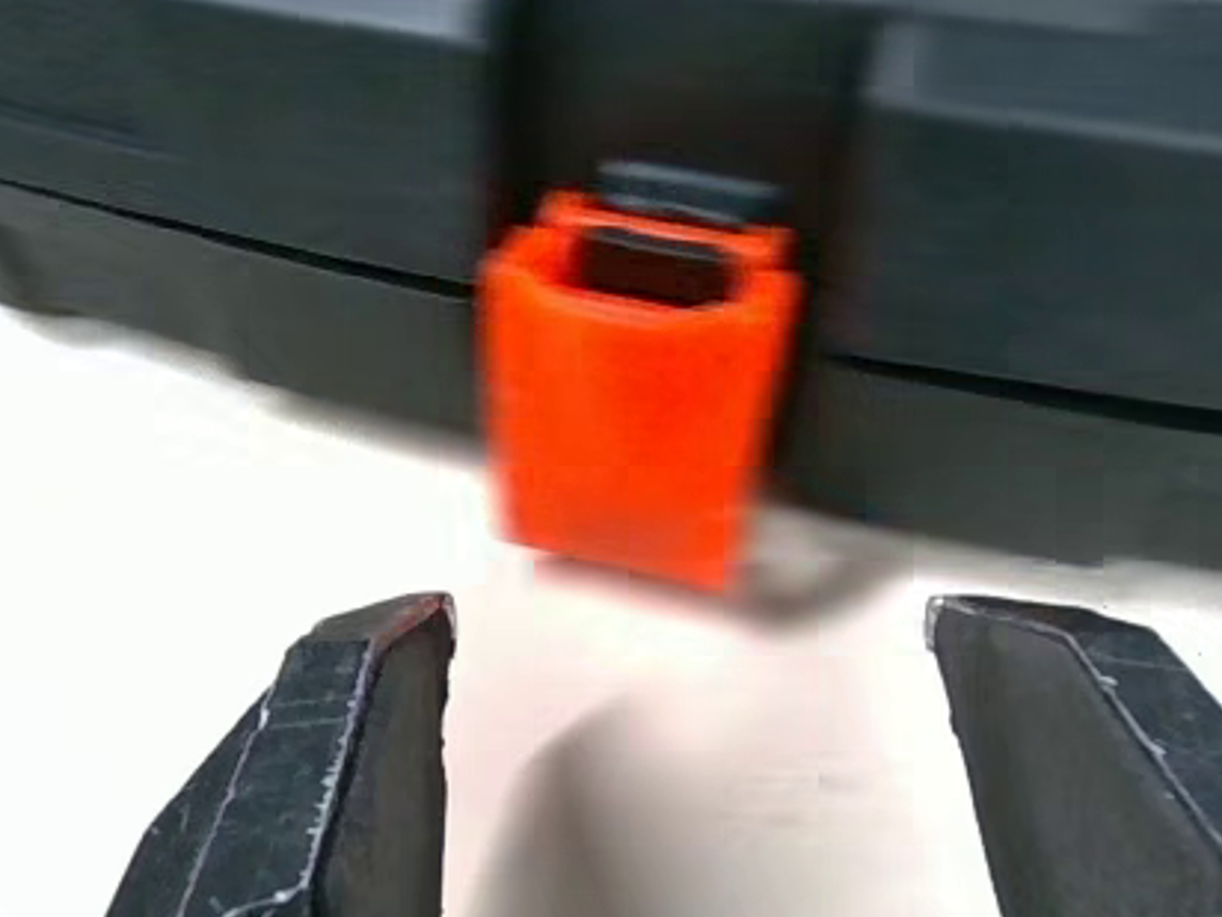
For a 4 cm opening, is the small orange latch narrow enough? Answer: yes
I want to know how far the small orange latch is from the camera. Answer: That's 11 cm.
